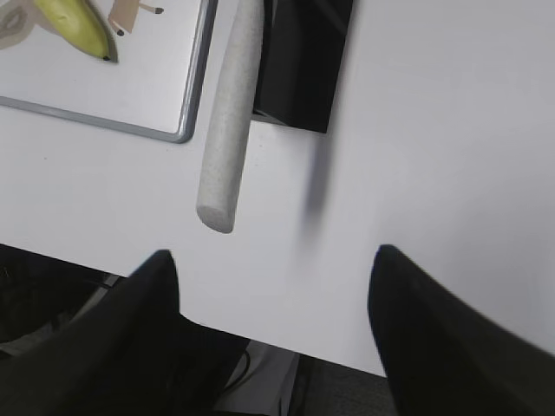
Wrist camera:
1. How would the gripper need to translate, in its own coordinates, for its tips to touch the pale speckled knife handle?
Left by 0.7 inches, up by 0.9 inches, forward by 4.2 inches.
